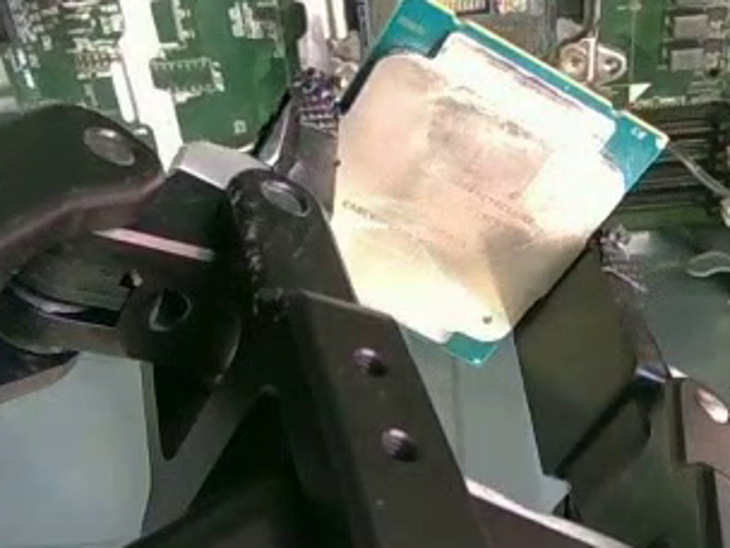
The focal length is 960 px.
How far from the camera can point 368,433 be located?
7.7cm

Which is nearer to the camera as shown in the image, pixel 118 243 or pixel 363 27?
pixel 118 243

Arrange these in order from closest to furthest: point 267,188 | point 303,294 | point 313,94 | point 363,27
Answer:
1. point 303,294
2. point 267,188
3. point 313,94
4. point 363,27

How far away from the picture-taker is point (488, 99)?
0.135m

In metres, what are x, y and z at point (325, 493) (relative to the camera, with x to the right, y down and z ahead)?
(-0.003, 0.017, 0.074)

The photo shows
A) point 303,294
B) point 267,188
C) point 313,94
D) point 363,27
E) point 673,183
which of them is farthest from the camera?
point 673,183

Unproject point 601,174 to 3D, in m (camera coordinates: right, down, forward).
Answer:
(0.035, -0.015, 0.139)

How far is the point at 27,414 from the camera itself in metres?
0.290

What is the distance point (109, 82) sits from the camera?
0.996 feet

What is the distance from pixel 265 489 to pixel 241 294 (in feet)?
0.100

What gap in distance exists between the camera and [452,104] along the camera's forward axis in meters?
0.135

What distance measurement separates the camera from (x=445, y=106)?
0.135m

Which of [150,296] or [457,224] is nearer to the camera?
[150,296]

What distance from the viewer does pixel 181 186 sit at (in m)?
0.115

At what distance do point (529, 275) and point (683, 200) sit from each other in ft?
0.630

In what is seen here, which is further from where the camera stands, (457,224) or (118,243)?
(457,224)

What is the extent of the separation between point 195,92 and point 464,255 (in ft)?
0.595

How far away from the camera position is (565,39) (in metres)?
0.287

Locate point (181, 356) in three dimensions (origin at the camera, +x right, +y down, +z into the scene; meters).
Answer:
(-0.021, 0.010, 0.112)

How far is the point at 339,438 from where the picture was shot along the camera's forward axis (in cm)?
7.6

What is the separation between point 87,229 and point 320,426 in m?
0.036

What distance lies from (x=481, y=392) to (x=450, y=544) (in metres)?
0.209

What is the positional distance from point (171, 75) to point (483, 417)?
143 mm
